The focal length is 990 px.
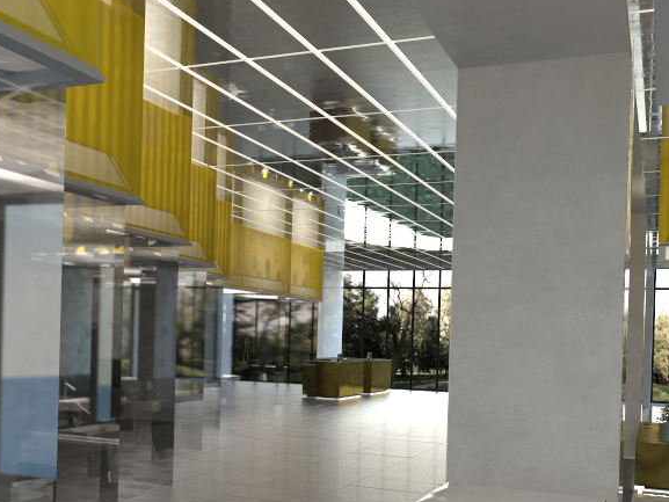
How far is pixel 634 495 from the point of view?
1797cm

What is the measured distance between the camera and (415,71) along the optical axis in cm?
1389

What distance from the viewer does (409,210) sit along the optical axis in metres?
28.0

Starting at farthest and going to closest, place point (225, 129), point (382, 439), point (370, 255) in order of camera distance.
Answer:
point (370, 255), point (382, 439), point (225, 129)

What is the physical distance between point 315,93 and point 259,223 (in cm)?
1703

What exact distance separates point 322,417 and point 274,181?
10548 mm

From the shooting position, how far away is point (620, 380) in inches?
426

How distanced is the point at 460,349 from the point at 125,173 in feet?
13.2

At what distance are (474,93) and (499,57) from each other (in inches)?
19.3

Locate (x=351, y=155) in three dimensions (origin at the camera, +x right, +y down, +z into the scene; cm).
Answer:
(27, -178, 1970)

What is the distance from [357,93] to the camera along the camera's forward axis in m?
14.8

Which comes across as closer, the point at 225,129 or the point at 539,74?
the point at 539,74

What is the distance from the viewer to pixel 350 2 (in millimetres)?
10894

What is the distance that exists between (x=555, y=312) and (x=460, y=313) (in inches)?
35.8

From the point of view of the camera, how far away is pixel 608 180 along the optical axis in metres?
11.0

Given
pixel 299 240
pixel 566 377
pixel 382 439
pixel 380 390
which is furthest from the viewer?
pixel 380 390

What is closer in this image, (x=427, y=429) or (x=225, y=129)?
(x=225, y=129)

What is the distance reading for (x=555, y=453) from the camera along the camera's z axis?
10.9 metres

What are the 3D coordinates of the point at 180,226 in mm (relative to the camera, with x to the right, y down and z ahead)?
(-2368, -402, 15582)

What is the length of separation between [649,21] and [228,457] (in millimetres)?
11312

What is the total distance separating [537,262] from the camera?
11.1 metres

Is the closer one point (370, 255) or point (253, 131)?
point (253, 131)

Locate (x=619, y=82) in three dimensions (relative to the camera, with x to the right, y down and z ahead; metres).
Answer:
(2.69, -1.62, 11.10)
